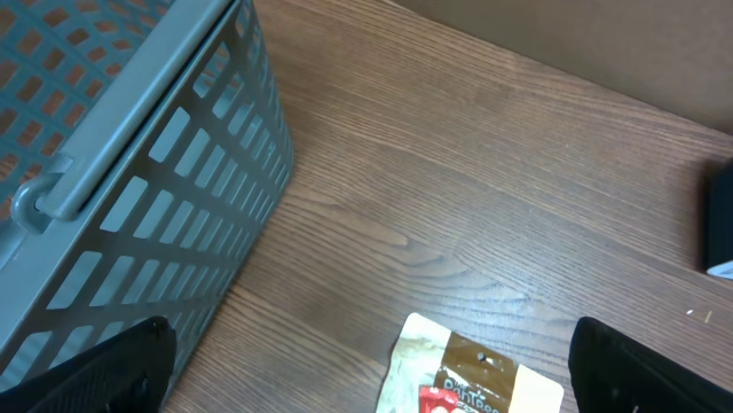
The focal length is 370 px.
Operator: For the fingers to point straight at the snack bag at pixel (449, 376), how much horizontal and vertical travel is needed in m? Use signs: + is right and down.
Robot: [0.075, 0.218]
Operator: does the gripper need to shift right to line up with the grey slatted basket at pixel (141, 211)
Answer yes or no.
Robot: No.
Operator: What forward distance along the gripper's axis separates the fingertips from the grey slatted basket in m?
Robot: 0.085
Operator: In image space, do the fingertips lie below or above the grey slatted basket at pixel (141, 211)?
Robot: Below.
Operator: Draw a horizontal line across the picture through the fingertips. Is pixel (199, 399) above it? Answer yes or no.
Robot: No.
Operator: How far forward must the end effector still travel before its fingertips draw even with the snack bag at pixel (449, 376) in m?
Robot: 0.168
